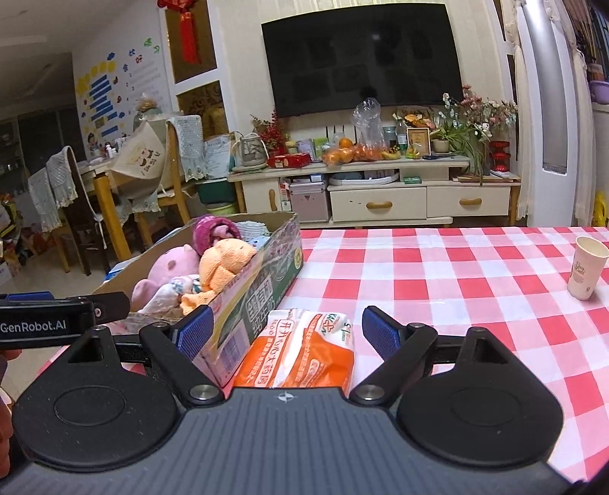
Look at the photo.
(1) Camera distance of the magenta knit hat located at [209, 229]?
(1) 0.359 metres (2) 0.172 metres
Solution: (1) 0.359 metres
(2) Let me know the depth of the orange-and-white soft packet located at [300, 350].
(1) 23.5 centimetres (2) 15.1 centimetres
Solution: (1) 23.5 centimetres
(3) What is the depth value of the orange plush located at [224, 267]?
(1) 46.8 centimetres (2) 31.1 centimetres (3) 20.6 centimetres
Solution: (2) 31.1 centimetres
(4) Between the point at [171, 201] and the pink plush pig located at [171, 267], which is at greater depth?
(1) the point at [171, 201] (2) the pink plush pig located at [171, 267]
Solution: (1) the point at [171, 201]
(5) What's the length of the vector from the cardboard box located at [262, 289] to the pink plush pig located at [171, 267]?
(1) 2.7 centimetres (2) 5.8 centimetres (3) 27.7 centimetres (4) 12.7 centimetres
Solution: (4) 12.7 centimetres
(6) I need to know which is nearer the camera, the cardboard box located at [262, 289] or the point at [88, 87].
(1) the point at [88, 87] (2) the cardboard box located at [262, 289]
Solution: (2) the cardboard box located at [262, 289]
